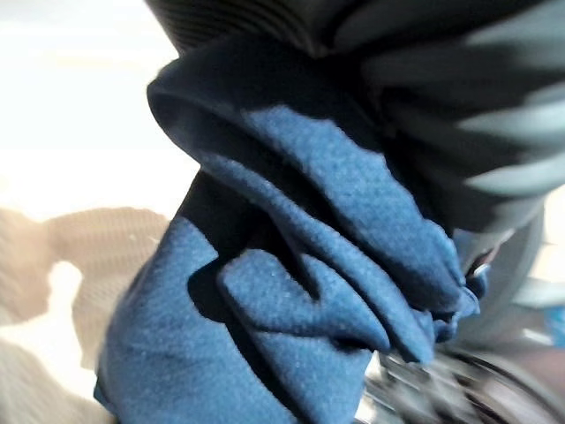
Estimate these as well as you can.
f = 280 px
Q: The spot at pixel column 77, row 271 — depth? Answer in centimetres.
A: about 27.3 cm
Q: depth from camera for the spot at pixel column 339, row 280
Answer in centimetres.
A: about 5.6 cm
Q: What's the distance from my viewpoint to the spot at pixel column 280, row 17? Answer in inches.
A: about 2.4 in
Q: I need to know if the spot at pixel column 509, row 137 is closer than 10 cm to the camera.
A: yes
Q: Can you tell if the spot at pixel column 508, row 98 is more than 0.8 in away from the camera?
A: yes
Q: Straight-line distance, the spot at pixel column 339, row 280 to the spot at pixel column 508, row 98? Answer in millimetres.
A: about 44 mm
